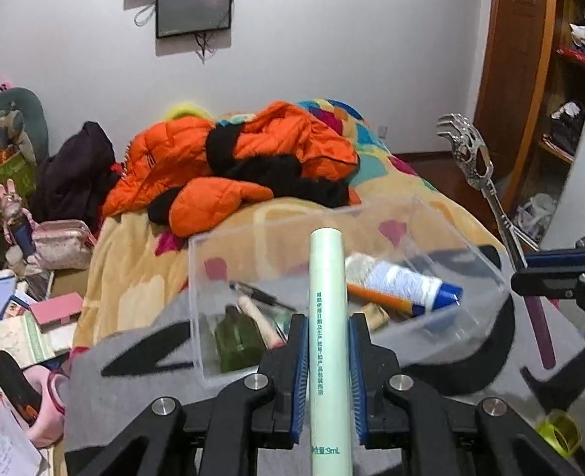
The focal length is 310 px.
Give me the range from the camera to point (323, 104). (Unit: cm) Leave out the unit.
105.1

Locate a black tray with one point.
not in frame

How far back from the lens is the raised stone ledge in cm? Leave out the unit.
not found

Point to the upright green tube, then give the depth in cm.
(329, 353), 10.4 cm

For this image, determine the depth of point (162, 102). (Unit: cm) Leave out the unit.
150.6

